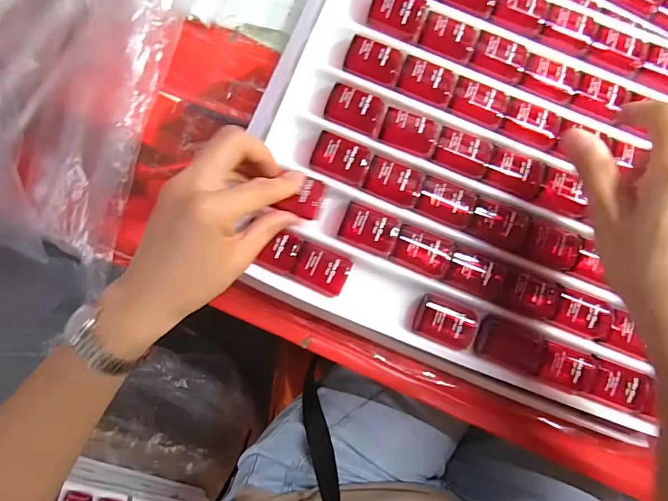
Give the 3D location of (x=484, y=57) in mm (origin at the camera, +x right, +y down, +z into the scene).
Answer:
(118, -151, 312)

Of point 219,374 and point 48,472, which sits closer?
point 48,472

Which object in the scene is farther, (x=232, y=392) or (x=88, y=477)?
(x=232, y=392)

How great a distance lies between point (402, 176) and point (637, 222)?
0.474 ft

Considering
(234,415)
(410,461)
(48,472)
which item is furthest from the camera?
(234,415)

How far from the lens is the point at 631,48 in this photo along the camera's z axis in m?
0.314

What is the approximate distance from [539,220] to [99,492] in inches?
24.82

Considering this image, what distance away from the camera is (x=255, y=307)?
32.1 cm

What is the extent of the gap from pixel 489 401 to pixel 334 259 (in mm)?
182

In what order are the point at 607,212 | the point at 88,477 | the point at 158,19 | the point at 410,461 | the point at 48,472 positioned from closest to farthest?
the point at 607,212, the point at 48,472, the point at 158,19, the point at 410,461, the point at 88,477

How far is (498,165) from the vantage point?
0.981ft

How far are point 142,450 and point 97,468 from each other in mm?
61

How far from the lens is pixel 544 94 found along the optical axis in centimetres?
31.6

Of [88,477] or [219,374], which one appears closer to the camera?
[88,477]

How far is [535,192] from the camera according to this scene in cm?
30.3

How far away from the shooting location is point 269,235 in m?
0.273

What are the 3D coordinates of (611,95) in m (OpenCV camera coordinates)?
(0.216, -0.120, 0.310)

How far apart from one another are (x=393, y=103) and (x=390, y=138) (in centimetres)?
3.0

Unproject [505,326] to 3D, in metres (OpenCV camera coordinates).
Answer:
(0.128, 0.057, 0.297)

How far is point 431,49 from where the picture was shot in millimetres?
312

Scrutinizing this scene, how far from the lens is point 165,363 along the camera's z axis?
2.362ft

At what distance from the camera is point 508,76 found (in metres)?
0.316

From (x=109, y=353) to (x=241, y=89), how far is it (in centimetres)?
23.5
